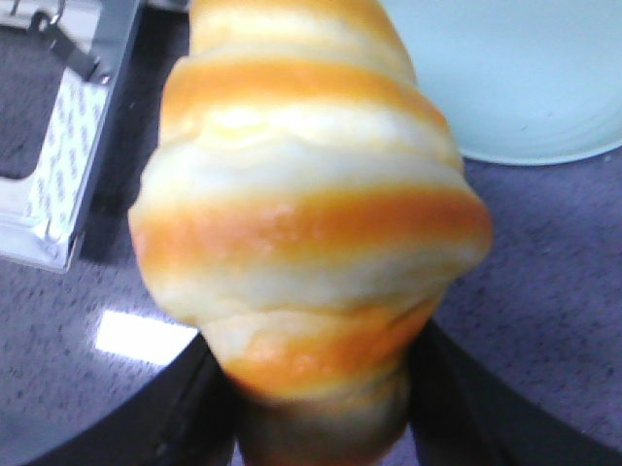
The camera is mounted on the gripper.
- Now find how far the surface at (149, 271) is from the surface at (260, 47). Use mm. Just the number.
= 50
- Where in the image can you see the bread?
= (312, 214)
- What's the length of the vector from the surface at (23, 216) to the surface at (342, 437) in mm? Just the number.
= 219
